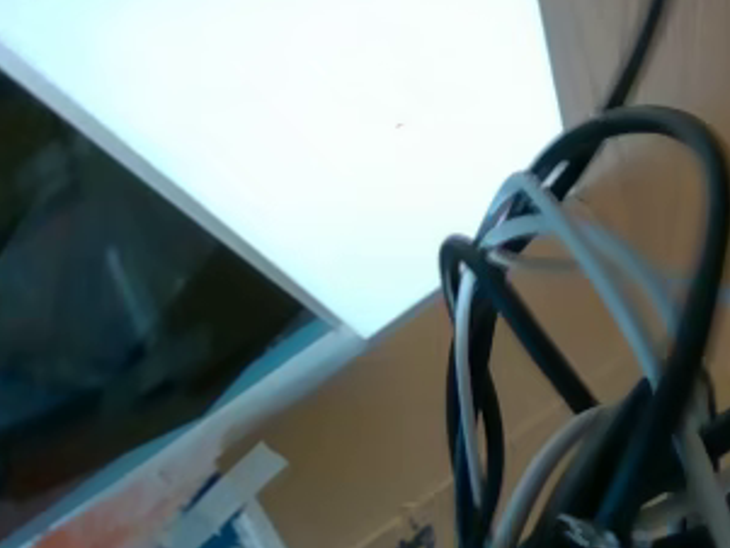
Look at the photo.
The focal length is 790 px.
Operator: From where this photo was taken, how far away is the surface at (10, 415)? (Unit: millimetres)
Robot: I'd say 1227 mm.
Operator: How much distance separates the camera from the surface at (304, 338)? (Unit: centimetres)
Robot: It's about 111.3 cm away.
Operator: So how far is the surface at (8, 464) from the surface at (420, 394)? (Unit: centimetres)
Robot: Approximately 60.7 cm.
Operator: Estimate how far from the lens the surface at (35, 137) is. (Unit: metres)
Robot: It's about 1.385 m away.
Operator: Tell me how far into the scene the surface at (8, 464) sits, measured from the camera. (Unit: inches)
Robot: Somewhere near 47.3 in.
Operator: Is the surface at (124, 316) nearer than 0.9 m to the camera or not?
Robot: no
